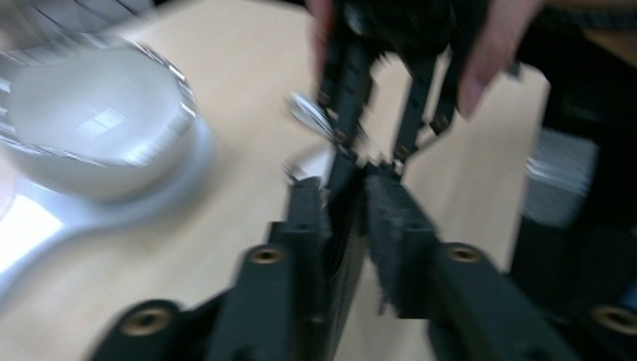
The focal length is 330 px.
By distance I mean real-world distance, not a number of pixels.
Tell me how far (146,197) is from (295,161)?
0.137 meters

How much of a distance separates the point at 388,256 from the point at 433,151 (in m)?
0.276

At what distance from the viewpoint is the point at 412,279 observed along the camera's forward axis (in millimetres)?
76

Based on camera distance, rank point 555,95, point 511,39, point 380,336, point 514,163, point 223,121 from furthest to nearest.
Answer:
1. point 555,95
2. point 223,121
3. point 514,163
4. point 380,336
5. point 511,39

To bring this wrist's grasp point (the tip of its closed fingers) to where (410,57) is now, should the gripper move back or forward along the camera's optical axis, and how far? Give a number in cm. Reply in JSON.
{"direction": "forward", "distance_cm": 4.3}

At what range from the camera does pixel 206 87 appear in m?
0.410

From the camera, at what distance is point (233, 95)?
1.307ft

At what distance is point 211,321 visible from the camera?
0.065 m

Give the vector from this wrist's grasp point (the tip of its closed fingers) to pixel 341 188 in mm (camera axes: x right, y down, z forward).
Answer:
(3, -3, 57)

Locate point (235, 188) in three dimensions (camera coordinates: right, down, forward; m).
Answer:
(-0.077, 0.007, 0.303)

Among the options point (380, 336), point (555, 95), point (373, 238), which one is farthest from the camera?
point (555, 95)

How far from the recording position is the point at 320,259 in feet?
0.259

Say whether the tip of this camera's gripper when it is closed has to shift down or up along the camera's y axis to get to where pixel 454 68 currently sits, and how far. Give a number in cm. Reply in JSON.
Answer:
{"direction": "up", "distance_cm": 6.0}

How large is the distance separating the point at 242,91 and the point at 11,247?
26.6cm

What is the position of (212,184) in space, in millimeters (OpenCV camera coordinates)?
(-100, 3, 306)

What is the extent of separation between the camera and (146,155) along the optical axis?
9.36 inches

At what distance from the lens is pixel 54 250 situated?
25.6 centimetres

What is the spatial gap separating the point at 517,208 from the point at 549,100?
0.235 metres

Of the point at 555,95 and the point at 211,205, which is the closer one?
the point at 211,205

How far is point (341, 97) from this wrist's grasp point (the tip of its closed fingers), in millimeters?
76

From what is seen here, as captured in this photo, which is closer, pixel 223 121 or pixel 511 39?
pixel 511 39

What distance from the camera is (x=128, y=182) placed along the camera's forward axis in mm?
243

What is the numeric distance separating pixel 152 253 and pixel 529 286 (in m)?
0.302

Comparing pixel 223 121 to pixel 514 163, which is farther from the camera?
pixel 223 121

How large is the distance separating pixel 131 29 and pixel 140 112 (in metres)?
0.338

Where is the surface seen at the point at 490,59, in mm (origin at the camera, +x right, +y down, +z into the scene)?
(78, -55, 147)

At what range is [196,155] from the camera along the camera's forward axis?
310 millimetres
